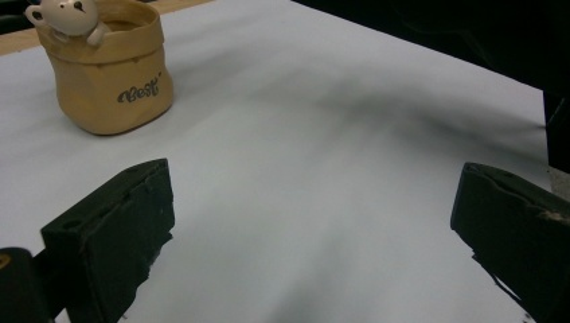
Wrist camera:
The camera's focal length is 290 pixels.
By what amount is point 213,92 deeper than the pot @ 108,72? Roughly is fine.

10 cm

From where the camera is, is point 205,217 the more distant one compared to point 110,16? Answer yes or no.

No

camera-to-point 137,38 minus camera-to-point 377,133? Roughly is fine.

-8 cm

